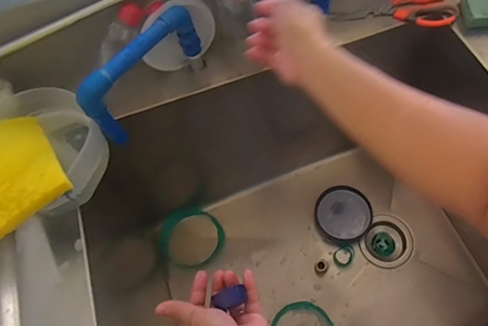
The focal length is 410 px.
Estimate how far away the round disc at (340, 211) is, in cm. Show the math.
Endpoints: (314, 215), (373, 215)
Real span ~ 13.0 cm
Span in the image = 373 - 314 = 59 px
Depth = focal length * real span / span in the image = 410 * 13.0 / 59 = 90.3 cm
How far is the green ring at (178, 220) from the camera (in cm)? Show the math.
Endpoints: (157, 238), (225, 238)
Real span ~ 14.7 cm
Span in the image = 225 - 157 = 68 px
Depth = focal length * real span / span in the image = 410 * 14.7 / 68 = 88.6 cm
